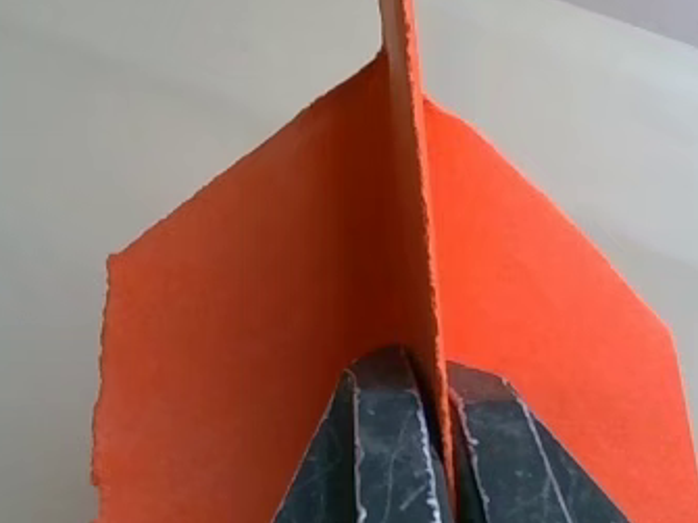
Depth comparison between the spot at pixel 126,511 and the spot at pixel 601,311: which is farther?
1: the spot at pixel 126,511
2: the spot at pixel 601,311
2: the spot at pixel 601,311
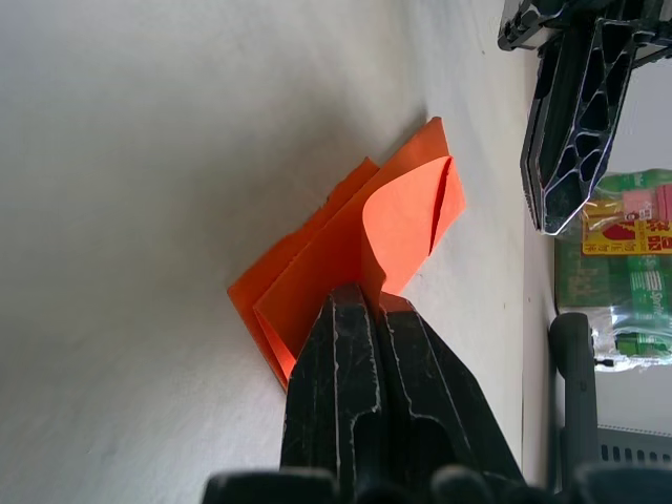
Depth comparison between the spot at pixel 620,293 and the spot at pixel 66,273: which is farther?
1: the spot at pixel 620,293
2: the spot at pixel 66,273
1: the spot at pixel 620,293
